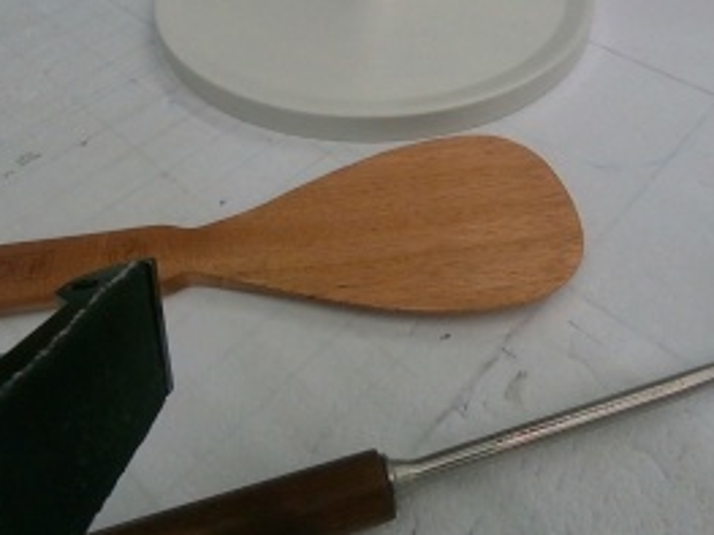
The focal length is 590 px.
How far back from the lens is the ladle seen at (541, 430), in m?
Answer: 0.157
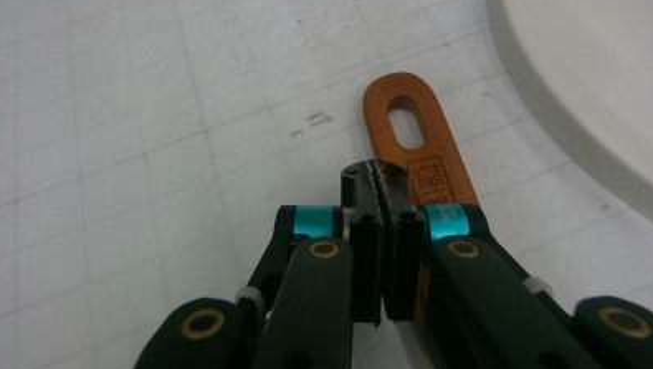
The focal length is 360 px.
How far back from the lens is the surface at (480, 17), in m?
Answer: 0.135
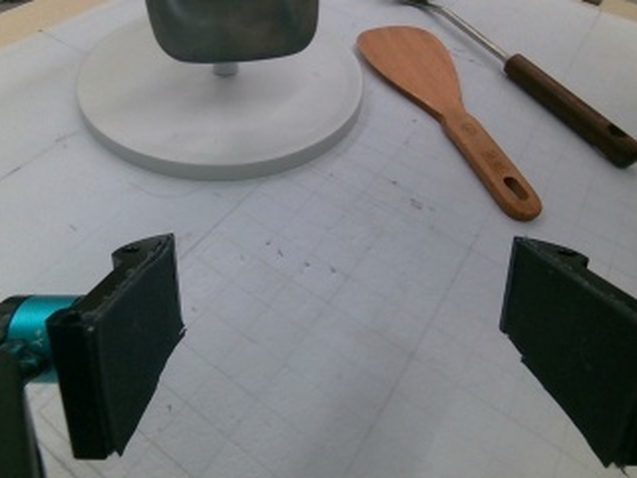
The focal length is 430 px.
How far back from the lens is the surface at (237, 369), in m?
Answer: 0.196
